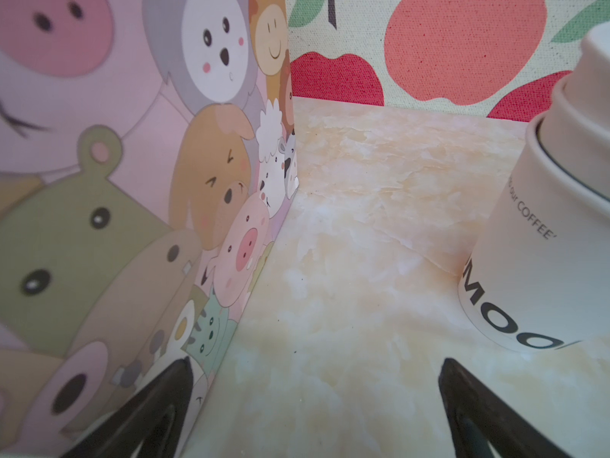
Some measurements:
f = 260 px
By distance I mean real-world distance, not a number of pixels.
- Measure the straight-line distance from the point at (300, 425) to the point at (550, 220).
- Somewhere around 14.6 centimeters.
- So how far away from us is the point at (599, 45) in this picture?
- The point at (599, 45) sits about 7.7 centimeters away.
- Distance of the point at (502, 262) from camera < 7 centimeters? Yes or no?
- No.
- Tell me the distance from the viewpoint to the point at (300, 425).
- I'd estimate 13.7 centimeters.
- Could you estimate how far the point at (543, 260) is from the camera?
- Estimated at 10.5 centimeters.
